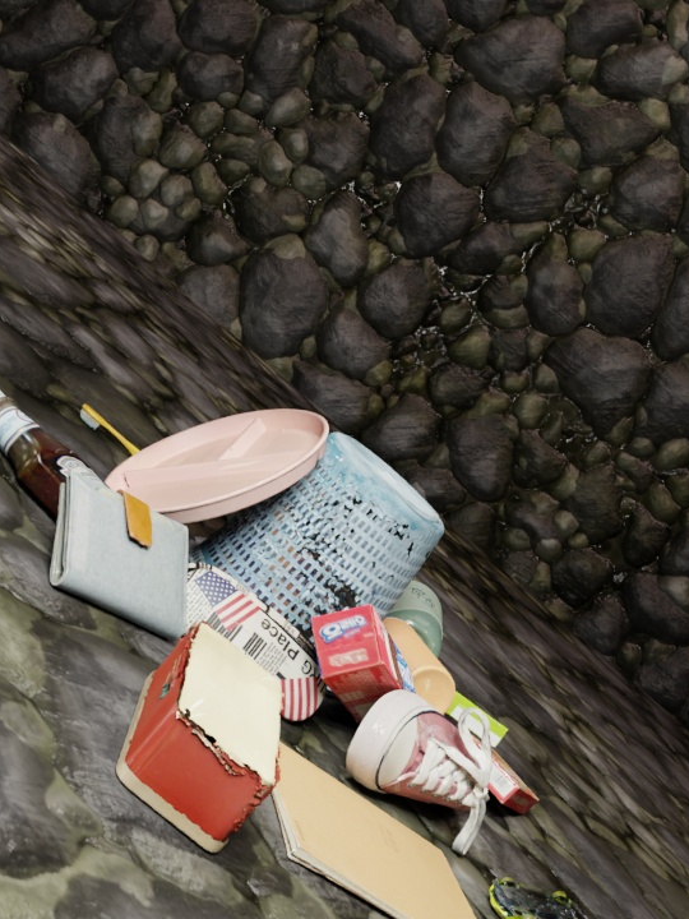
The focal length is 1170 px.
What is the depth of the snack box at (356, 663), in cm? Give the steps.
Edge pixels: (312, 617), (364, 716)
Actual size ≈ 9.9 cm
Apparent size = sqrt((364 - 312)^2 + (716 - 617)^2) = 112 px
Depth = focal length * actual size / apparent size = 1170 * 9.9 / 112 = 103.4 cm
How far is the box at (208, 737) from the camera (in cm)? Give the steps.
Edge pixels: (263, 668), (151, 808)
Actual size ≈ 11.9 cm
Apparent size = sqrt((263 - 151)^2 + (808 - 668)^2) = 179 px
Depth = focal length * actual size / apparent size = 1170 * 11.9 / 179 = 77.8 cm
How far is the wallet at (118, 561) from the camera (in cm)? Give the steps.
Edge pixels: (61, 461), (175, 640)
Actual size ≈ 16.9 cm
Apparent size = sqrt((175 - 61)^2 + (640 - 461)^2) = 212 px
Depth = focal length * actual size / apparent size = 1170 * 16.9 / 212 = 93.3 cm
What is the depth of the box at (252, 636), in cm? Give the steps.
Edge pixels: (188, 570), (322, 700)
Actual size ≈ 16.2 cm
Apparent size = sqrt((322 - 188)^2 + (700 - 570)^2) = 187 px
Depth = focal length * actual size / apparent size = 1170 * 16.2 / 187 = 101.4 cm
